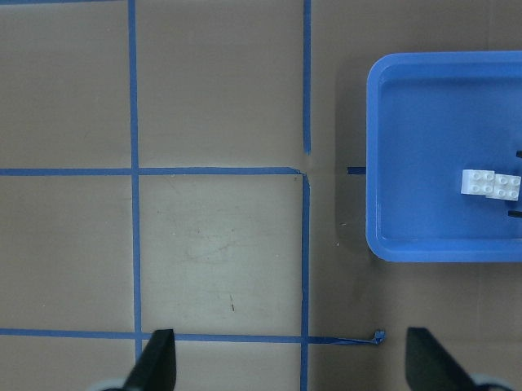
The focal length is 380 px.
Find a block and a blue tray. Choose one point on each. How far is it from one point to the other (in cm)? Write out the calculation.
Block: pixel (477, 181), depth ≈ 49.1 cm
Blue tray: pixel (444, 113), depth ≈ 50.7 cm
Offset across the image ≈ 9.8 cm
Depth offset = 50.7 - 49.1 = 1.6 cm
Distance = √(offset across the image² + depth offset²) = √(9.8² + 1.6²) = 9.9 cm
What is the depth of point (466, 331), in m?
0.525
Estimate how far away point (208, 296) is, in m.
0.544
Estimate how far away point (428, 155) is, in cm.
51.2
